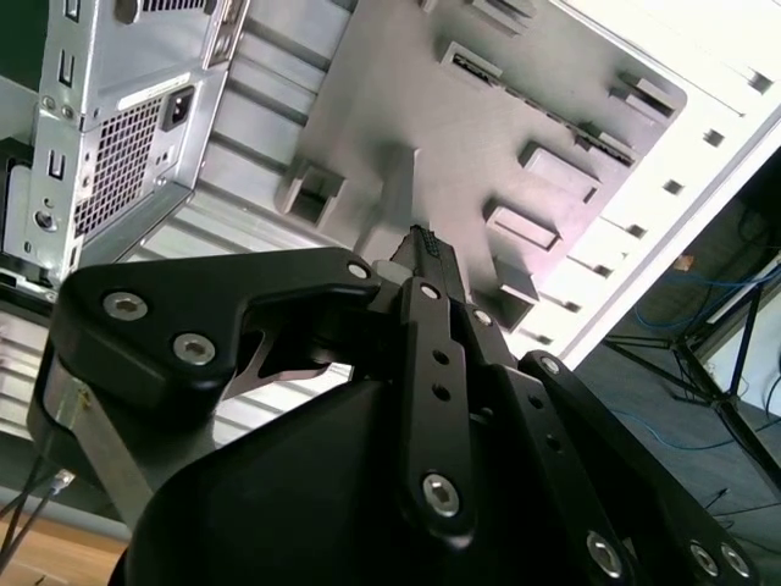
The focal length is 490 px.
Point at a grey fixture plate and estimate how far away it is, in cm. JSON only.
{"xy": [388, 97], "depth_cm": 31.7}
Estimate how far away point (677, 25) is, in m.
0.29
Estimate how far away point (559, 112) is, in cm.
31.8
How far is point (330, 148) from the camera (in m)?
0.34
